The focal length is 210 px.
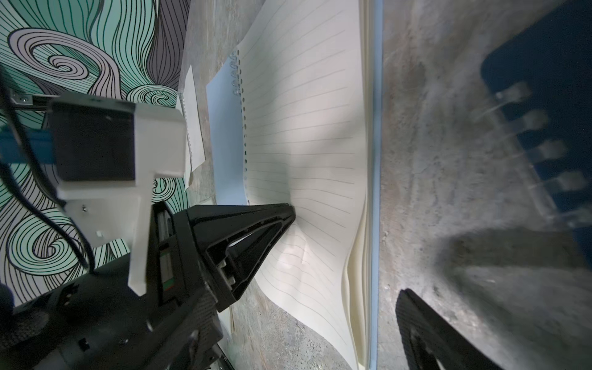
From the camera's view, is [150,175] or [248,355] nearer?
[150,175]

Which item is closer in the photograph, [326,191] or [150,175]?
[150,175]

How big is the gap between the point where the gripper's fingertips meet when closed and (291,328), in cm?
15.3

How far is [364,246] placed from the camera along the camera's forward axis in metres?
0.132

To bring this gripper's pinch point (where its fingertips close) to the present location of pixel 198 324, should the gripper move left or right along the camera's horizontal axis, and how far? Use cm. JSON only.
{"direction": "left", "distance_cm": 3.9}

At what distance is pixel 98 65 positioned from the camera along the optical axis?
537 mm

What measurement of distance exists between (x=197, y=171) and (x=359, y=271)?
1.526 ft

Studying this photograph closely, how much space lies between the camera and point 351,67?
0.409ft

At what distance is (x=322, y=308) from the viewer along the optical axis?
0.171 meters

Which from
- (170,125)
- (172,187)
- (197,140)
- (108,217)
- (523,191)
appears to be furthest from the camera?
(172,187)

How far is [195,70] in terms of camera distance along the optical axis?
1.379 feet

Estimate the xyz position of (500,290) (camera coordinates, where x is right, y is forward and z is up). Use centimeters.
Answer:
(8.0, 8.3, -4.0)

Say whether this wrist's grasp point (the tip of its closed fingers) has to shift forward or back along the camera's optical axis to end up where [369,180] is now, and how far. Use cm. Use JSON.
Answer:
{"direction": "forward", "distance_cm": 2.9}

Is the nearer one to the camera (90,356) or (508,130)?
(508,130)

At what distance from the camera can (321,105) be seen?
14.7 cm

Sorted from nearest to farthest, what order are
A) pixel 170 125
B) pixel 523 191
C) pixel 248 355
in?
pixel 523 191, pixel 170 125, pixel 248 355

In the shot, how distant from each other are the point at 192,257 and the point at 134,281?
3.3 cm

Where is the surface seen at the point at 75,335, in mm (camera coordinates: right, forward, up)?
(-123, 114, -78)

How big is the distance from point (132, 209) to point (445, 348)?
0.501ft

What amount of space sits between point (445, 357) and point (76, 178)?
16.0 centimetres

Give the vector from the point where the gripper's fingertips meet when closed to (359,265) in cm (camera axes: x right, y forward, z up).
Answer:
(3.9, 4.2, 0.0)

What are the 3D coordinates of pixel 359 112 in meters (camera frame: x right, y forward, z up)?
(0.036, 0.124, 0.039)

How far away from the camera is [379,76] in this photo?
11.3 cm

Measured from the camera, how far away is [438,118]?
0.093 metres

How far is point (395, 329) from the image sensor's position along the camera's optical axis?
0.122 meters

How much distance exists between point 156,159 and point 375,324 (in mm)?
157

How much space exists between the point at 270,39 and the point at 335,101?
4.05 inches
